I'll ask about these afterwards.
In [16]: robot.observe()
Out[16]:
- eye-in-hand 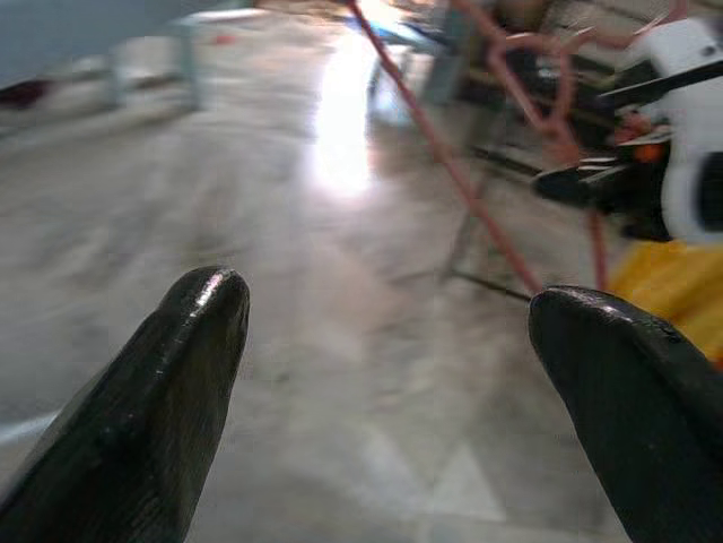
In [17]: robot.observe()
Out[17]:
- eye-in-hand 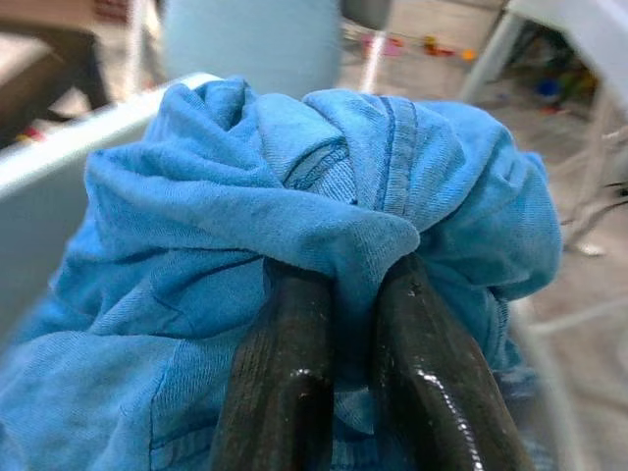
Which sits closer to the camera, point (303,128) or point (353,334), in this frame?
point (353,334)
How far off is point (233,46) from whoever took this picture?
64 cm
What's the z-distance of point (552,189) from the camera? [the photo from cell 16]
27 cm
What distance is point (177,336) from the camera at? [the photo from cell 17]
10 cm
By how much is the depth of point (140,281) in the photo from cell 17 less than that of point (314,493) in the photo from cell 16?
71 cm
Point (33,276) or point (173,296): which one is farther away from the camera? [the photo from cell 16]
point (33,276)
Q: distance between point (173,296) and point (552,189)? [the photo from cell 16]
24 cm
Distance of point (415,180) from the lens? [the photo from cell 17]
9 cm
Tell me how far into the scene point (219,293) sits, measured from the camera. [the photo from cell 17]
10 cm
